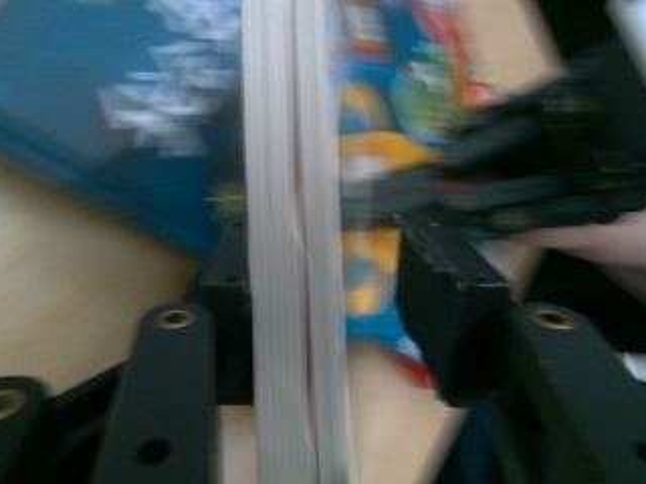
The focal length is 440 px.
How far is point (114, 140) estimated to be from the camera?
0.147m

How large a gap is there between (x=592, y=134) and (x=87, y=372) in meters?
0.226

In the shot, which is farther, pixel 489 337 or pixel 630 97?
pixel 630 97

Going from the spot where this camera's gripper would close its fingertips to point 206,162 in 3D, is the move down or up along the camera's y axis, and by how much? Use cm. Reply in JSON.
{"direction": "up", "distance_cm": 3.3}

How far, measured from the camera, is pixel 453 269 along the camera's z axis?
81 mm

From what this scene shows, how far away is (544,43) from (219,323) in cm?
53.0

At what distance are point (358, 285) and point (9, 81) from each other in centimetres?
15.9

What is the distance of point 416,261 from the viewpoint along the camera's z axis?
9.1 centimetres

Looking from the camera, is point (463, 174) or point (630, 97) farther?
point (463, 174)

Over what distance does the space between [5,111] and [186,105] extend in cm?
6.2

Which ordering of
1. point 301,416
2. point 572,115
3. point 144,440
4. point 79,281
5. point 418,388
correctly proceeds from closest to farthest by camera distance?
point 144,440 < point 301,416 < point 79,281 < point 572,115 < point 418,388

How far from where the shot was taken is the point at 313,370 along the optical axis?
0.078 metres

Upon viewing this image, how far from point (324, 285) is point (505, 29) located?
0.442 meters

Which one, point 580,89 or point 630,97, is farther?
point 580,89

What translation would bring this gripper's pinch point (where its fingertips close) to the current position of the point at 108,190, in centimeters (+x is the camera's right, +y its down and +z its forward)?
(-7.5, -2.0, 3.2)

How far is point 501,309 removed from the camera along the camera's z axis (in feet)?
0.253

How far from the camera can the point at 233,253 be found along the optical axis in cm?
8.7

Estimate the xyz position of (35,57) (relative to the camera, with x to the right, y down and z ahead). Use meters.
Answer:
(-0.094, -0.060, 0.135)

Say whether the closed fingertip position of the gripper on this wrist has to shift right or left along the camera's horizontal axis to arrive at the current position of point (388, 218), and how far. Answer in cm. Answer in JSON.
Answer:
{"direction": "right", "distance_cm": 2.7}

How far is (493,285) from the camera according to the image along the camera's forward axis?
0.075 m

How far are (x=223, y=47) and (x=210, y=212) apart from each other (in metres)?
0.073

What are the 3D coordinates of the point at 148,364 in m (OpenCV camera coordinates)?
(-0.025, 0.017, 0.060)

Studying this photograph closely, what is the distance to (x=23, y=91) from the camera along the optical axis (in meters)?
0.131

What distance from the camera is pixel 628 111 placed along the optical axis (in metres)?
0.175

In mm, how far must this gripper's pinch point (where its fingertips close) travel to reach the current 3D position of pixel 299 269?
35

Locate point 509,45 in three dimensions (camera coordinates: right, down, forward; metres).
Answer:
(0.177, -0.187, 0.429)

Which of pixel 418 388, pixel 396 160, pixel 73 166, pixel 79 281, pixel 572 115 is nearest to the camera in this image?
pixel 73 166
